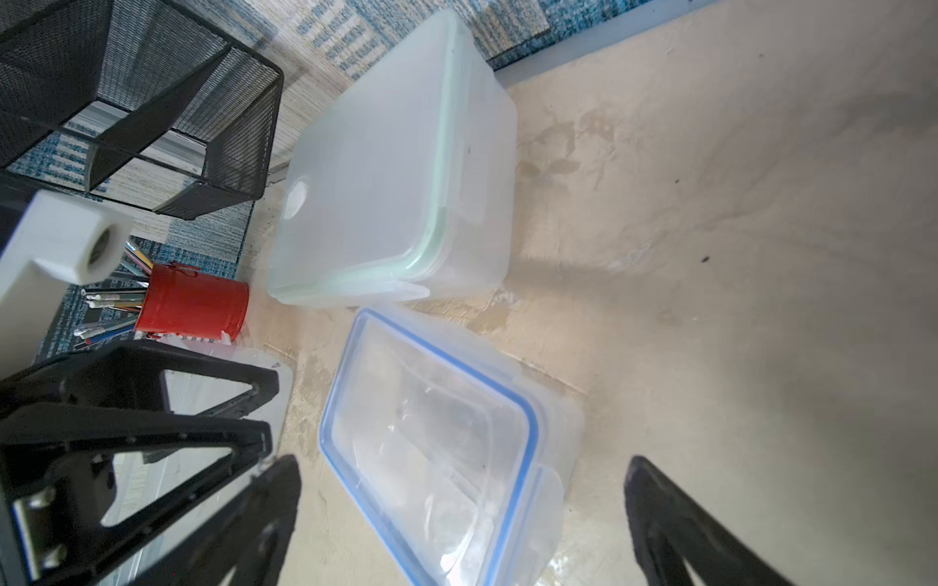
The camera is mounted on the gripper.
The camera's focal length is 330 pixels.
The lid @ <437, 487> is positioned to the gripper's left.
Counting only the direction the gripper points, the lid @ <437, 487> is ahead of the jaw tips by 2.8 cm.
